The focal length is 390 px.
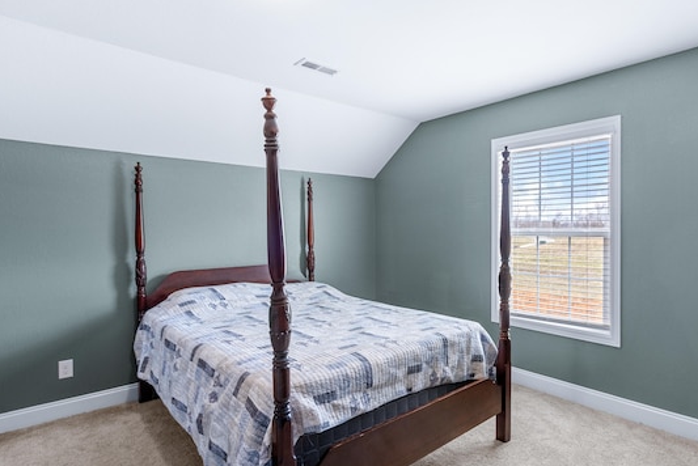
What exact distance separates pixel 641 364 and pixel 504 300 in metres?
1.08

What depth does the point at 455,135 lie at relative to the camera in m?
3.62

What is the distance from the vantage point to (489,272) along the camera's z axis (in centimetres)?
335

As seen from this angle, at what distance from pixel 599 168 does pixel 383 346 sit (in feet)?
6.76

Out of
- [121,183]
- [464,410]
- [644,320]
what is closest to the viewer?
[464,410]

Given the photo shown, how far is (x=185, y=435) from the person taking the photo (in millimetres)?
2499

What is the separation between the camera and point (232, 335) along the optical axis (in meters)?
2.24

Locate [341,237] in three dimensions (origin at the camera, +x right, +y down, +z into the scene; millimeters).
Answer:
(-76, 50, 4247)

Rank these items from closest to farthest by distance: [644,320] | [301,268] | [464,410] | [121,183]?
[464,410]
[644,320]
[121,183]
[301,268]

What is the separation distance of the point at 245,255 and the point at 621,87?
321 centimetres

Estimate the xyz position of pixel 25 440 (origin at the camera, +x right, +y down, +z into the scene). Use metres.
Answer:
(-1.96, 1.26, 2.51)

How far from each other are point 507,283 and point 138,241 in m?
2.62

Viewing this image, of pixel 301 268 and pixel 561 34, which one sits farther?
pixel 301 268

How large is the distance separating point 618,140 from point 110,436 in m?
3.81

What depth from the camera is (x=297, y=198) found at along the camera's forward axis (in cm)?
396

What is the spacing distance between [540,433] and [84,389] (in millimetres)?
3112

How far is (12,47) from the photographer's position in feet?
7.21

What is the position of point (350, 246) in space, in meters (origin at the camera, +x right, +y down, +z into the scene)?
(0.02, 0.15, 4.32)

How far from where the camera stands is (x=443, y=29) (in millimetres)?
2096

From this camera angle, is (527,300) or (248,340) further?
(527,300)

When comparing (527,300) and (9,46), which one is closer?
(9,46)

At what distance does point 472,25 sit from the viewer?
6.73 feet

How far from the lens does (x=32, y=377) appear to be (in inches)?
107
